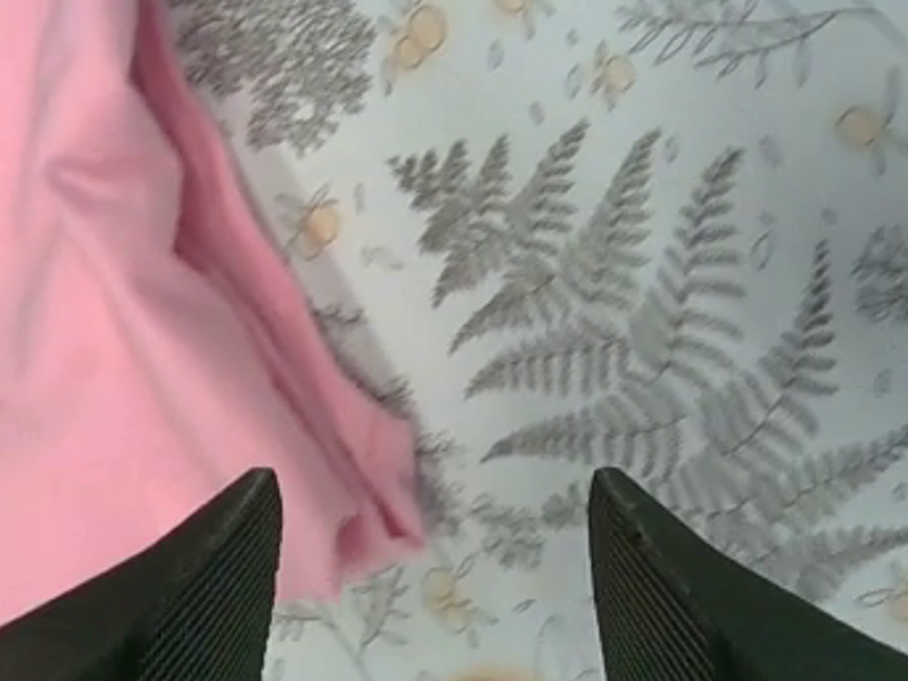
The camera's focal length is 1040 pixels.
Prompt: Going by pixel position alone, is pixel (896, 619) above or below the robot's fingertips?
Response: below

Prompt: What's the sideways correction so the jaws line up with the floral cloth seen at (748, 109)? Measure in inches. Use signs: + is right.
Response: 3

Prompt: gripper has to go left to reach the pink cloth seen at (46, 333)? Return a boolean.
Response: true

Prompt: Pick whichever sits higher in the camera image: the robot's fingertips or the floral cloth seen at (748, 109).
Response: the floral cloth seen at (748, 109)

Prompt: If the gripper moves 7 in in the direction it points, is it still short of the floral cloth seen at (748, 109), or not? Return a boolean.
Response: false

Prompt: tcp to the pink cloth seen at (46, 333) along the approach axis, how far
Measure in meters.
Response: 0.10

